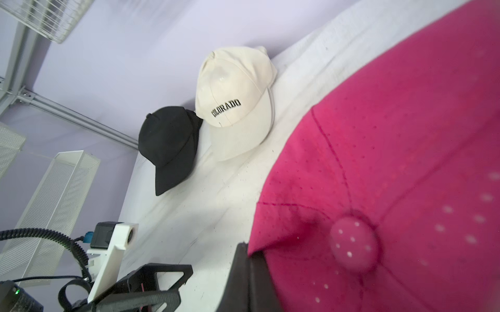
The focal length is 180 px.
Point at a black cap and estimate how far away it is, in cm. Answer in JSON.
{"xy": [169, 132], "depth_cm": 46.2}
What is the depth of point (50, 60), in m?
0.485
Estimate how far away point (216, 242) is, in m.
0.347
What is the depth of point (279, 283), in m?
0.079
